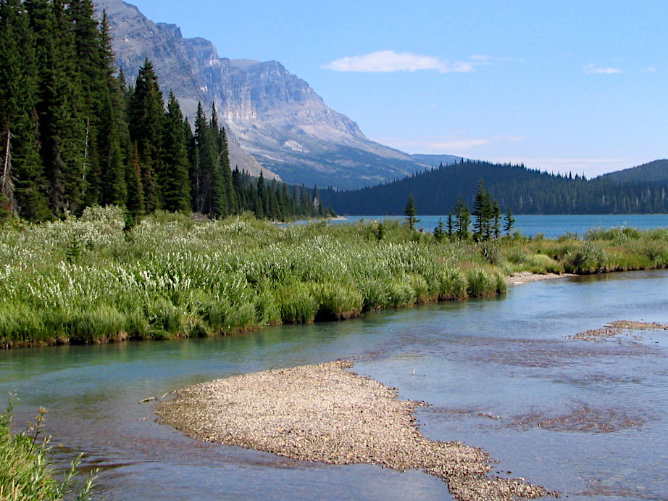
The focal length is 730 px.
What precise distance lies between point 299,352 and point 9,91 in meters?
49.1

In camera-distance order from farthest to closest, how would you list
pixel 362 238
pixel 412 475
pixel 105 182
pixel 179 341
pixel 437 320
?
1. pixel 105 182
2. pixel 362 238
3. pixel 437 320
4. pixel 179 341
5. pixel 412 475

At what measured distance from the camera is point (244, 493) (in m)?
8.95

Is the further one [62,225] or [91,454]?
[62,225]

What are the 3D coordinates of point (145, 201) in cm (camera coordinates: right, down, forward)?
(-1949, -512, 7625)

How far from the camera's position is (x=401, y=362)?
56.5 feet

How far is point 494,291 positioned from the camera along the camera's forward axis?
3340 centimetres

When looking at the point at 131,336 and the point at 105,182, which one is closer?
the point at 131,336

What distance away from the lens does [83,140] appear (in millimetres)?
70485

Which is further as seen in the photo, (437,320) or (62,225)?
(62,225)

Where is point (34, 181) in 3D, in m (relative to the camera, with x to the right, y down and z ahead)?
(-24.61, -5.67, 60.68)

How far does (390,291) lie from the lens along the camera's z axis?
28.3m

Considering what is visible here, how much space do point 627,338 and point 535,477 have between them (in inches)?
496

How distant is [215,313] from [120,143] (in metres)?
62.0

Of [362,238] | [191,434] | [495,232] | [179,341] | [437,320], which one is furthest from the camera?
[495,232]

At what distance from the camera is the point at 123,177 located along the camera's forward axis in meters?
70.6

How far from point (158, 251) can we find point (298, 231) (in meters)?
13.2

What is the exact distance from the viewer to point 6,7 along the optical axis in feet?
243

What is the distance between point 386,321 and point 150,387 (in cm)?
1127

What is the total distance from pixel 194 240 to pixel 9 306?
46.7 ft

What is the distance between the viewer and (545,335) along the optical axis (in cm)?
2135

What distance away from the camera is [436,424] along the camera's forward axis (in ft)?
38.3

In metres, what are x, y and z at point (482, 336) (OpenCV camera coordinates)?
(4.32, 2.50, 21.06)
